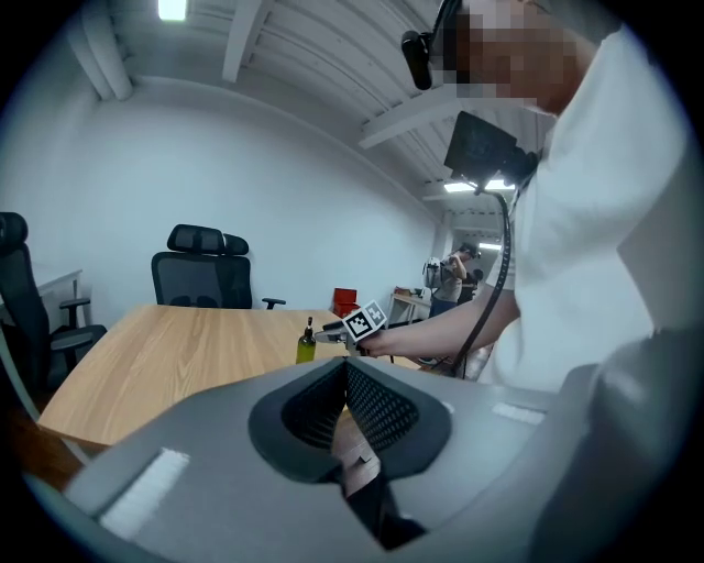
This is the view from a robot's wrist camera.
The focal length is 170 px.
<question>Which one is less deep in the scene, the surface at (345, 212) or the surface at (248, 191)?</question>
<answer>the surface at (248, 191)</answer>
<question>distance from camera to the surface at (305, 175)? No need to be exact. Don't use digits.</question>
<answer>four feet</answer>
<question>Now determine: the surface at (209, 239) or the surface at (428, 275), which is farther from the camera?</question>
<answer>the surface at (428, 275)</answer>
<question>So how far away from us is the surface at (295, 152) in this picture? No need to be exact. Don't use digits.</question>
<answer>four feet</answer>
<question>How far is the surface at (266, 185) from where the picture was taken? No need to be exact. Don't use digits.</question>
<answer>four feet</answer>
<question>dist the surface at (305, 175) to the surface at (248, 191)? No need to be exact. Don't use digits.</question>
<answer>two feet</answer>
<question>What distance is there between the surface at (345, 212) and the surface at (266, 185)? No need to be exact. Don't use digits.</question>
<answer>three feet</answer>
